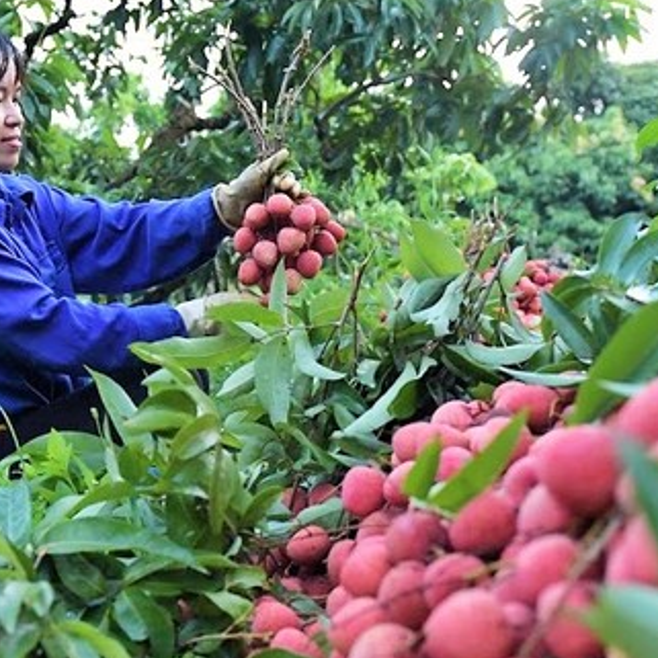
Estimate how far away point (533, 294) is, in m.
1.17
